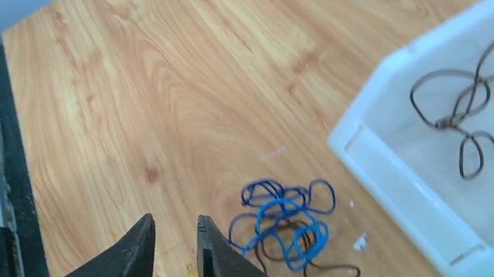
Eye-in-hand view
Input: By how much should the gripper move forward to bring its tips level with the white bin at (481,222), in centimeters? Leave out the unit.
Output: 4.6
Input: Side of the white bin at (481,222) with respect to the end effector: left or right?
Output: right
